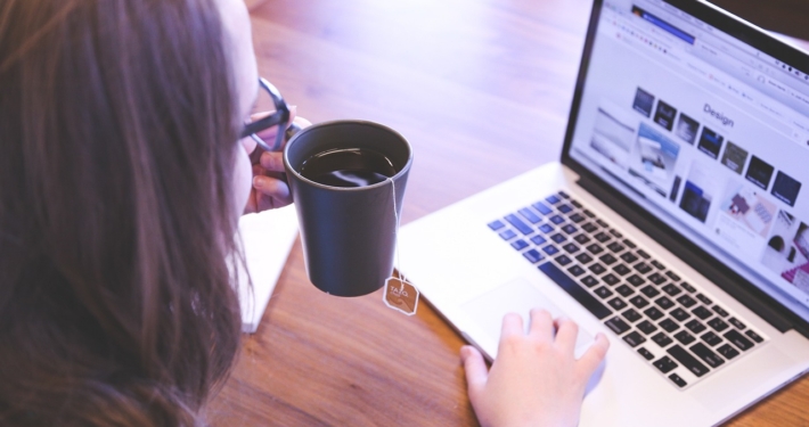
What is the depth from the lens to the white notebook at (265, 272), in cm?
86.3
